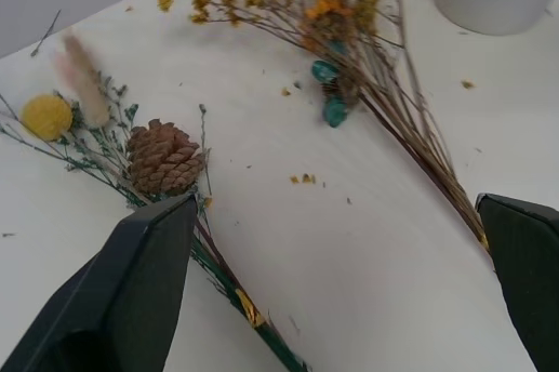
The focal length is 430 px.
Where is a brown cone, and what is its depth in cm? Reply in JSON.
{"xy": [167, 167], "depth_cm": 21.5}
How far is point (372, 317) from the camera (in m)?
0.199
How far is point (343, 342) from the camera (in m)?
0.194
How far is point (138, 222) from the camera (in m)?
0.078
